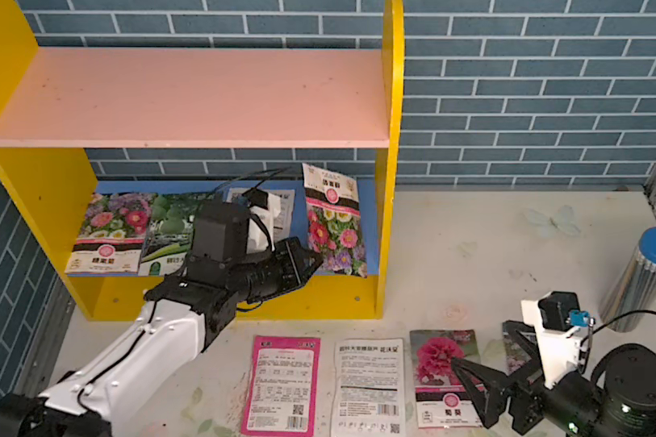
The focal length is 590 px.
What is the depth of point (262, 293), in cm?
75.8
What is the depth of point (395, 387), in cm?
95.4
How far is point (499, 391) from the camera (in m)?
0.576
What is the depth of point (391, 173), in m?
0.770
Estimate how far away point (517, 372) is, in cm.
59.1
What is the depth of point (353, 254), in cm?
91.4
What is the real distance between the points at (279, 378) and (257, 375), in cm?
3.6
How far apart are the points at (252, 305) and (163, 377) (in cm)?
20.9
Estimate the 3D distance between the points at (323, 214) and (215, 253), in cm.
26.3
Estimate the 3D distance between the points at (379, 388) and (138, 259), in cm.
43.4
